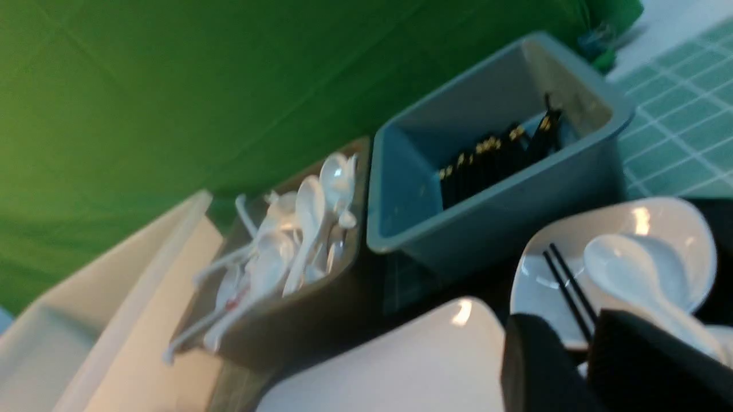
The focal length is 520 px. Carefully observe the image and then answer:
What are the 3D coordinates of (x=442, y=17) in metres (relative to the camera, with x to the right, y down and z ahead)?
(0.076, -0.233, 0.612)

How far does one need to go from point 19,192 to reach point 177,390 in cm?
49.7

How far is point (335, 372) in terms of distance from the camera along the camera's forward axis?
43.6 centimetres

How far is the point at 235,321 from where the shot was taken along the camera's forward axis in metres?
0.488

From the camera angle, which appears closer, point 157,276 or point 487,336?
point 487,336

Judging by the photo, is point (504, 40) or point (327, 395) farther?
point (504, 40)

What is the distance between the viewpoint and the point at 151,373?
1.629 ft

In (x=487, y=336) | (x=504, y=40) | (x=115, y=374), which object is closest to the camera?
(x=487, y=336)

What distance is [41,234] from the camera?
85.2cm

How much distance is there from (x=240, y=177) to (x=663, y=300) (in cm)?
60.6

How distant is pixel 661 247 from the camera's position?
0.330 metres

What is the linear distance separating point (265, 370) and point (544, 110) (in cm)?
40.5

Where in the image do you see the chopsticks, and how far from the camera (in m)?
[563, 288], 0.348 m

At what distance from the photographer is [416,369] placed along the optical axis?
0.389 metres

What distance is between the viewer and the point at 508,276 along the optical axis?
0.419m

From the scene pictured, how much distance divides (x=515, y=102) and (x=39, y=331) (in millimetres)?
757

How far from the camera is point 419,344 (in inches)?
15.96

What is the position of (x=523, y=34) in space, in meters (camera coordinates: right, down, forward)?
(0.173, -0.214, 0.618)
